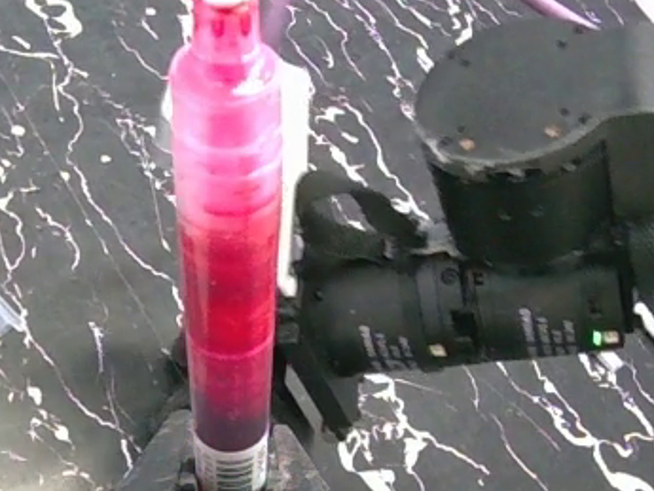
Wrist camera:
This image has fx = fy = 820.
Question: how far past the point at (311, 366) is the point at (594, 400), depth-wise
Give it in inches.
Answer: 8.5

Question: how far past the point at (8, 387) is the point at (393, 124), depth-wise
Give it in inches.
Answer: 8.3

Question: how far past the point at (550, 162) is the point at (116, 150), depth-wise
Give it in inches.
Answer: 9.2

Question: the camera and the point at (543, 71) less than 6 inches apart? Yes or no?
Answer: no

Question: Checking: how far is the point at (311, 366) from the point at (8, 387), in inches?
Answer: 6.1

